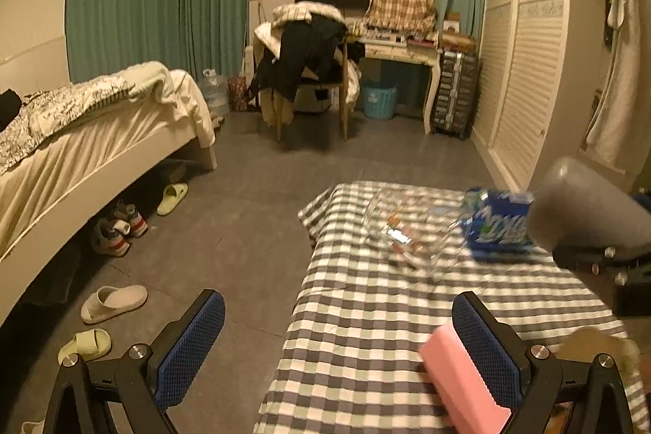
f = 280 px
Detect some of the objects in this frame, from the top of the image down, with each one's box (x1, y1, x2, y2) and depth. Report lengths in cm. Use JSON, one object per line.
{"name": "wooden chair", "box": [271, 41, 348, 143], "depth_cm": 163.3}
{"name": "black suitcase", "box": [431, 51, 478, 139], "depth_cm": 188.7}
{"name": "clear plastic container", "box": [197, 68, 229, 117], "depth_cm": 210.9}
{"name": "blue trash bin", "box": [361, 85, 398, 120], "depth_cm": 222.1}
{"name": "slipper", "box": [157, 182, 188, 216], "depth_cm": 121.9}
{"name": "blue plastic package", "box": [462, 188, 534, 251], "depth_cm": 26.3}
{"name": "clear plastic container", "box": [363, 188, 463, 281], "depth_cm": 32.4}
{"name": "sneaker", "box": [114, 201, 149, 238], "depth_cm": 93.6}
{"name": "sneaker", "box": [90, 219, 130, 257], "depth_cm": 84.5}

